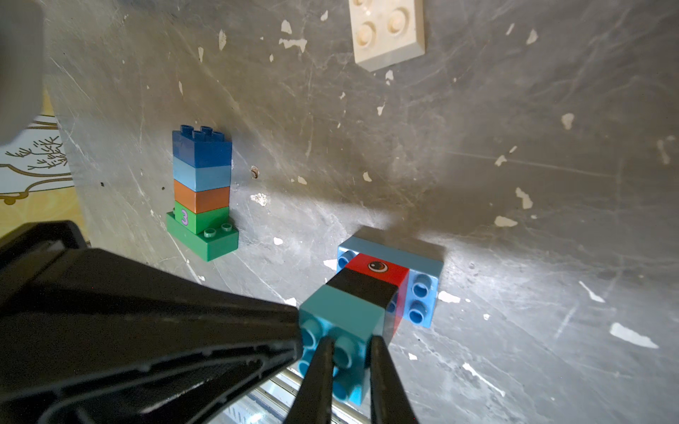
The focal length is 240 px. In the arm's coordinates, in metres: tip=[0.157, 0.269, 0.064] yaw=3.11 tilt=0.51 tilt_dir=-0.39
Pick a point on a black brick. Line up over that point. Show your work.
Black brick: at (363, 290)
Where the gripper would land: (348, 349)
Error right in the image ≈ -0.001 m
Error up in the image ≈ 0.015 m
Image right, in the arm's axes = (cos(yaw), sin(yaw)) = (cos(3.11), sin(3.11)) = (-1.000, 0.032)
Image up, in the arm's axes = (-sin(yaw), cos(yaw)) = (-0.032, -1.000)
Move = error right × image right + error up × image up = -0.001 × (-1.000, 0.032) + 0.015 × (-0.032, -1.000) = (0.001, -0.015) m
Goal = tip + move = (0.157, 0.269) + (0.001, -0.015) = (0.158, 0.254) m
Distance to move = √(0.001² + (-0.015)²) = 0.015 m
Already lined up (within 0.02 m)? 0.015 < 0.02, so yes
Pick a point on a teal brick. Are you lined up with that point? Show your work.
Teal brick: at (342, 312)
Where the gripper would land: (348, 349)
Error right in the image ≈ -0.002 m
Error up in the image ≈ 0.015 m
Image right, in the arm's axes = (cos(yaw), sin(yaw)) = (cos(3.11), sin(3.11)) = (-1.000, 0.032)
Image up, in the arm's axes = (-sin(yaw), cos(yaw)) = (-0.032, -1.000)
Move = error right × image right + error up × image up = -0.002 × (-1.000, 0.032) + 0.015 × (-0.032, -1.000) = (0.002, -0.015) m
Goal = tip + move = (0.157, 0.269) + (0.002, -0.015) = (0.159, 0.254) m
Distance to move = √(0.002² + (-0.015)²) = 0.015 m
Lined up (within 0.02 m)? 0.015 < 0.02, so yes
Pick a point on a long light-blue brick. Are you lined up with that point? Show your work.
Long light-blue brick: at (422, 290)
Where the gripper would land: (348, 349)
Error right in the image ≈ 0.020 m
Error up in the image ≈ 0.004 m
Image right, in the arm's axes = (cos(yaw), sin(yaw)) = (cos(3.11), sin(3.11)) = (-1.000, 0.032)
Image up, in the arm's axes = (-sin(yaw), cos(yaw)) = (-0.032, -1.000)
Move = error right × image right + error up × image up = 0.020 × (-1.000, 0.032) + 0.004 × (-0.032, -1.000) = (-0.020, -0.003) m
Goal = tip + move = (0.157, 0.269) + (-0.020, -0.003) = (0.137, 0.266) m
Distance to move = √((-0.020)² + (-0.003)²) = 0.02022 m
Lined up (within 0.02 m)? 0.02022 ≥ 0.02, so no
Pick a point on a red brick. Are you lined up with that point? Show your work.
Red brick: at (374, 268)
Where the gripper would land: (348, 349)
Error right in the image ≈ -0.004 m
Error up in the image ≈ 0.016 m
Image right, in the arm's axes = (cos(yaw), sin(yaw)) = (cos(3.11), sin(3.11)) = (-1.000, 0.032)
Image up, in the arm's axes = (-sin(yaw), cos(yaw)) = (-0.032, -1.000)
Move = error right × image right + error up × image up = -0.004 × (-1.000, 0.032) + 0.016 × (-0.032, -1.000) = (0.003, -0.016) m
Goal = tip + move = (0.157, 0.269) + (0.003, -0.016) = (0.160, 0.253) m
Distance to move = √(0.003² + (-0.016)²) = 0.016 m
Lined up (within 0.02 m)? 0.016 < 0.02, so yes
